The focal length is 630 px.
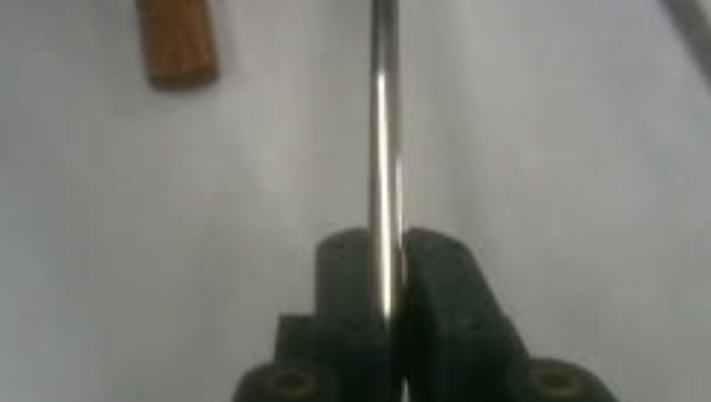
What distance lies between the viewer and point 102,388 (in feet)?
0.453

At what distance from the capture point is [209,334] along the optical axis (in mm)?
140

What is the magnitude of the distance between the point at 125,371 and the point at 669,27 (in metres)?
0.149

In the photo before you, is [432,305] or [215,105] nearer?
[432,305]

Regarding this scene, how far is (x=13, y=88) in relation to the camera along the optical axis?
0.478 feet

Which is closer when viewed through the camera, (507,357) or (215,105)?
(507,357)

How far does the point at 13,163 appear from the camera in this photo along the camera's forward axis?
144 millimetres

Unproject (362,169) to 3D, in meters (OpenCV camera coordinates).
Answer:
(0.002, -0.007, 0.146)

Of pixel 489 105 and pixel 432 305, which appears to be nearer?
pixel 432 305

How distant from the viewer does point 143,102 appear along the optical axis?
14.6 cm

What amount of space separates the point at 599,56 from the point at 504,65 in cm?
2.2

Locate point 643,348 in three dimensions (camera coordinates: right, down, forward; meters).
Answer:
(0.065, 0.034, 0.143)

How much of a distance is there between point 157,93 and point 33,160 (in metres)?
0.033

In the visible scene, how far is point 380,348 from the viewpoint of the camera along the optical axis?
0.075 meters

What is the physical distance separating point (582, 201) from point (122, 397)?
114 millimetres

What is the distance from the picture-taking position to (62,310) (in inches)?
5.51

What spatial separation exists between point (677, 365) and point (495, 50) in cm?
8.3

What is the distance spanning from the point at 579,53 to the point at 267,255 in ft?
0.283

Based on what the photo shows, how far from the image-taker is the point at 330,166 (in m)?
0.146

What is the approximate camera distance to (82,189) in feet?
0.470

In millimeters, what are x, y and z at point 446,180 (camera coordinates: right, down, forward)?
(21, -4, 146)
